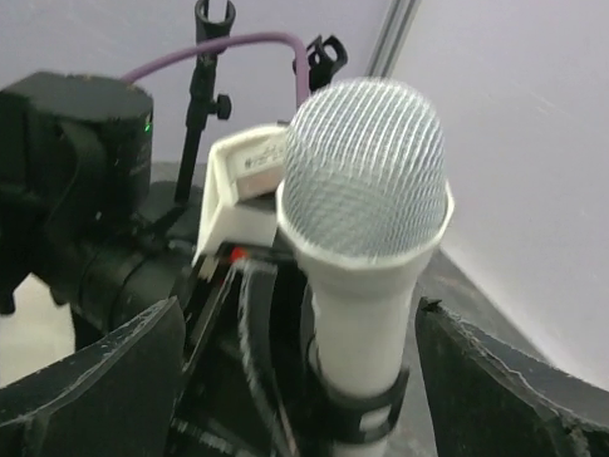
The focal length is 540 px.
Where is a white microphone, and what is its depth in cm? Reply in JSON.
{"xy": [364, 196], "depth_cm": 13.8}
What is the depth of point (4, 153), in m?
0.251
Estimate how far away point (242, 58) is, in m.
0.781
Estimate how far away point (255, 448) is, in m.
0.225
